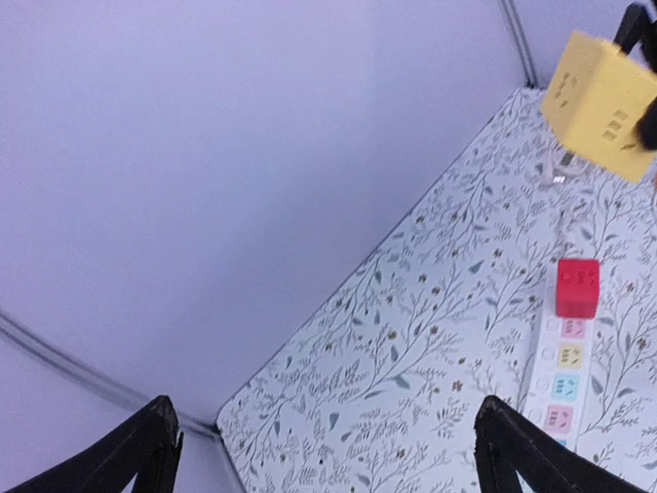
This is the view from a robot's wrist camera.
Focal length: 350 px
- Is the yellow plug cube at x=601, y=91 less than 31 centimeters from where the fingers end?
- yep
